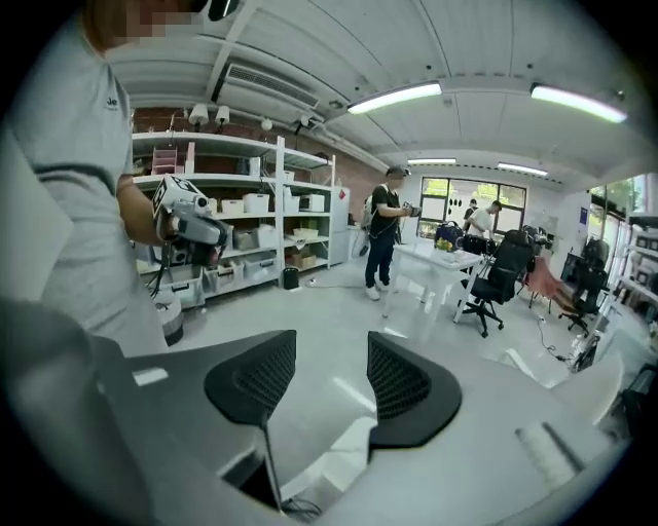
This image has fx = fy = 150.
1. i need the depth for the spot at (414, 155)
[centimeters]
Estimated at 366.0 cm.
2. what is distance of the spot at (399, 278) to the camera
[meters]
It's roughly 2.670 m from the lens.
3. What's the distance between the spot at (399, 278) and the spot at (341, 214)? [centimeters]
About 163.8 cm, straight-line.
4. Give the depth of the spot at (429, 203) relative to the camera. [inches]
198.0 in.
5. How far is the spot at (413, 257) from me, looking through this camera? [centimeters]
124.4 cm.
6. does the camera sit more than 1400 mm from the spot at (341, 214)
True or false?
True
